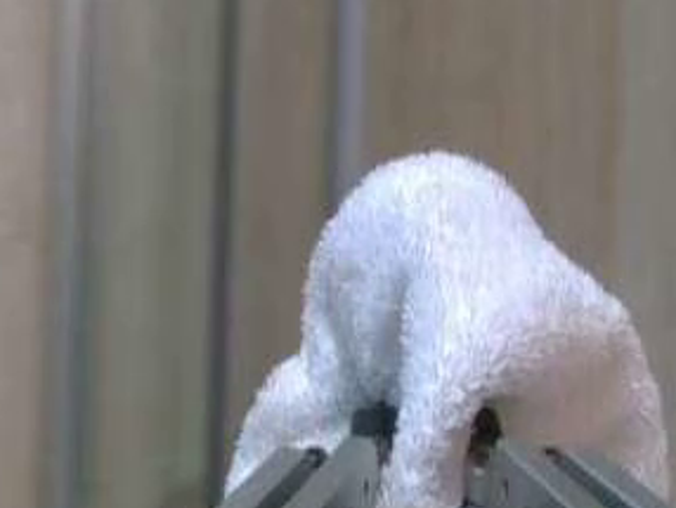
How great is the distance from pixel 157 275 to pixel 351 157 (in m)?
0.24

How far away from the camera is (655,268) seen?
107.1 centimetres

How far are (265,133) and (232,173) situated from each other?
5.1cm

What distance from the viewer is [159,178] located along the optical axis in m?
0.79

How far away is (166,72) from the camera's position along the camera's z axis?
78.6 cm

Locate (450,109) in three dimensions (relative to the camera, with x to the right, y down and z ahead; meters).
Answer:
(0.144, -0.138, 0.964)

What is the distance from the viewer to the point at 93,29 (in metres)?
0.75

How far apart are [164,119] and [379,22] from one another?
27.3 centimetres

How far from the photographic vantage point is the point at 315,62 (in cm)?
86.2

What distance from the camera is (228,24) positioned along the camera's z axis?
803 millimetres

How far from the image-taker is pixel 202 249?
0.80 metres

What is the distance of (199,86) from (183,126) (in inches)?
1.39

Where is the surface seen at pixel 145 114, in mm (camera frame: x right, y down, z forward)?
(-193, -107, 786)

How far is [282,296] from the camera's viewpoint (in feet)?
2.75

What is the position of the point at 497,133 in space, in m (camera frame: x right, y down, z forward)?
(0.214, -0.121, 1.009)

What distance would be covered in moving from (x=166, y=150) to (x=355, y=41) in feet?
0.79

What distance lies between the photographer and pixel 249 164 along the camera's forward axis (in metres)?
0.82
